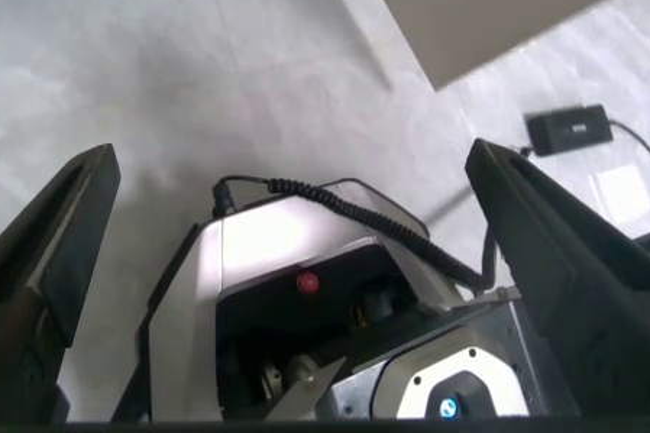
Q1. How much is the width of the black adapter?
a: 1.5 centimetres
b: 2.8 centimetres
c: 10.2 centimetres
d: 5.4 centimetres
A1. c

